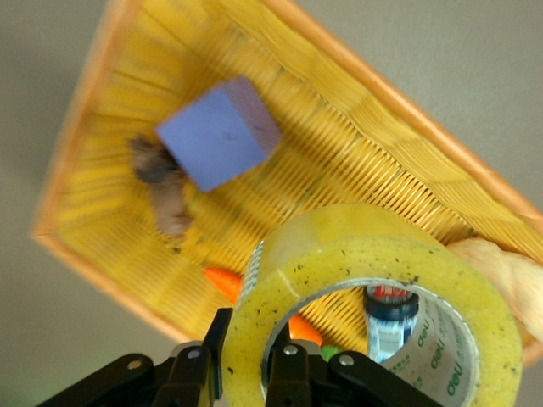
For this image, determine the depth of the purple-blue block. Round it.
=> 23 centimetres
Would a 10 centimetres slot accommodate the purple-blue block widthwise? Yes or no?
=> Yes
